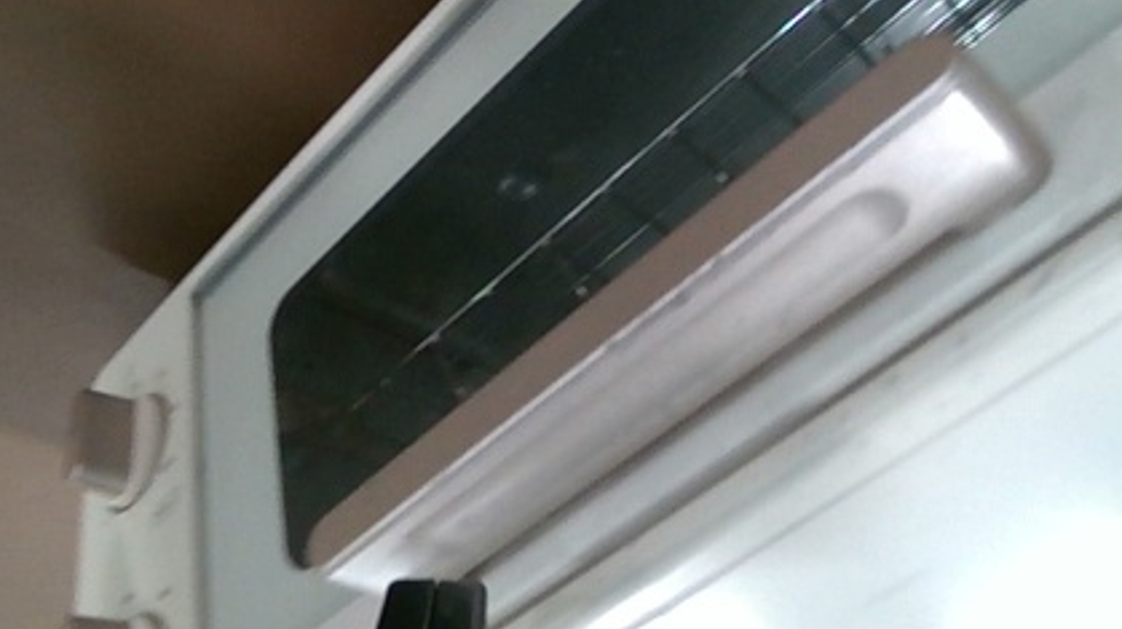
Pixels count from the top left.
The silver bar handle at (x=718, y=306) has a width of 2.5 centimetres.
Measured from the camera, the oven door at (x=319, y=226) is 29.7 centimetres away.
The z-distance from the camera to the silver bar handle at (x=718, y=306) is 15.0 centimetres.
